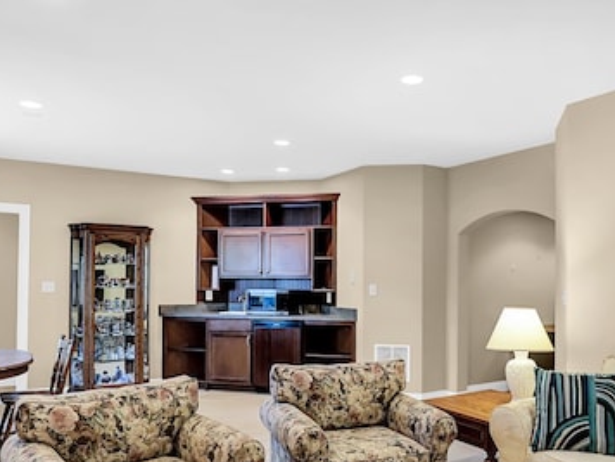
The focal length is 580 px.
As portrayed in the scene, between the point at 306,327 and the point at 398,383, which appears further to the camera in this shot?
the point at 306,327

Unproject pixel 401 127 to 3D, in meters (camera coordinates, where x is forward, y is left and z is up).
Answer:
(4.74, -0.79, 0.85)

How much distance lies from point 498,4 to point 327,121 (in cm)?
223

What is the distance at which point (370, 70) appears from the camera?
11.4 ft

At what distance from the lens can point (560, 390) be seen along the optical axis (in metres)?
2.87

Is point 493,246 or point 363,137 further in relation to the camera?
point 493,246

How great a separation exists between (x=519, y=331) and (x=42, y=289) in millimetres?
5313

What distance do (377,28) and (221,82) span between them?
1.31m

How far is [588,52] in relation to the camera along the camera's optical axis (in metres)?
3.03

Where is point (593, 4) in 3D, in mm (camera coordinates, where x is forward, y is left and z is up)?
(2515, -1296, 1027)

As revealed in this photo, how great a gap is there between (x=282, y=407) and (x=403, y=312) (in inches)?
127

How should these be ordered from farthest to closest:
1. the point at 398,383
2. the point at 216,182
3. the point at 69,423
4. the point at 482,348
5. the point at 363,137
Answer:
the point at 216,182
the point at 482,348
the point at 363,137
the point at 398,383
the point at 69,423

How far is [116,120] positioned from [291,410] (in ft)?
9.68

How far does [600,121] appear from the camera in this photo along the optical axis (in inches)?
145

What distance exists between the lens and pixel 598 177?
368 cm

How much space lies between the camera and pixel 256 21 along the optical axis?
293 centimetres

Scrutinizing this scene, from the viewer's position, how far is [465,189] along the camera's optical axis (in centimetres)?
603

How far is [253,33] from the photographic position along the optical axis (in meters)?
3.08

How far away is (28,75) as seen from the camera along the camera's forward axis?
12.9 ft

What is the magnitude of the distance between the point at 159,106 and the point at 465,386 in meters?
4.20

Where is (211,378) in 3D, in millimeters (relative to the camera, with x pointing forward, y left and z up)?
(7085, 1122, -1779)

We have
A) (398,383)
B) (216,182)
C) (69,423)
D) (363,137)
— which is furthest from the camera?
(216,182)

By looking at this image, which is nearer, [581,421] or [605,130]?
[581,421]
